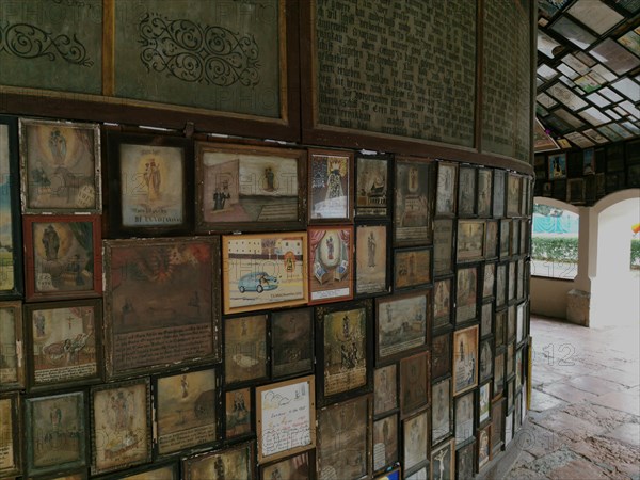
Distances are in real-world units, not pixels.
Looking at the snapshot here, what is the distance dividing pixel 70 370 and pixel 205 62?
51.9 inches

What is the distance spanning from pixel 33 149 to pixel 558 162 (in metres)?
9.58

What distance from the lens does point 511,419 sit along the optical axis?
3564 mm

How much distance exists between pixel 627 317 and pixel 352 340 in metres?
8.97

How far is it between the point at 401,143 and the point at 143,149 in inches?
53.5

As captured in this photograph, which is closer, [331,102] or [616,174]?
[331,102]

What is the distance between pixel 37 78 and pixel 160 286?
0.86 m

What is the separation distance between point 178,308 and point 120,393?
382mm

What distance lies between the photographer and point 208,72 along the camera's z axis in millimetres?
1760

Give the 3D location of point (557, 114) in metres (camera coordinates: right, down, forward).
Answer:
(4.37, -2.31, 7.73)

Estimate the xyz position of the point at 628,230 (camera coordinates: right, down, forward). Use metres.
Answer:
(6.34, -0.19, 8.62)

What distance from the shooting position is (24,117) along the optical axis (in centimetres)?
146

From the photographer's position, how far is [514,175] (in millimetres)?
3365

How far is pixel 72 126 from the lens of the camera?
152 cm

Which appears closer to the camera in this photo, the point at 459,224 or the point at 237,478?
the point at 237,478

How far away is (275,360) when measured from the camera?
1.99 m

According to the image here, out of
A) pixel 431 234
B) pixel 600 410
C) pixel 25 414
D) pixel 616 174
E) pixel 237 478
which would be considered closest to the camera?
pixel 25 414

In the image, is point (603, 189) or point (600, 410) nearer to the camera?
point (600, 410)

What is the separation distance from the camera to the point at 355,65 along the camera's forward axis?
7.07ft

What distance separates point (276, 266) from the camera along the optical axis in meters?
1.97

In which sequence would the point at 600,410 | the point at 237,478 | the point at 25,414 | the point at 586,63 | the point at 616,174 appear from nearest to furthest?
the point at 25,414, the point at 237,478, the point at 600,410, the point at 586,63, the point at 616,174

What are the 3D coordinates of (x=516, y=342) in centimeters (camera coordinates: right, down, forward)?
(171, 89, 364)

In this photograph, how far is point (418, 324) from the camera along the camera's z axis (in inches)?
99.9
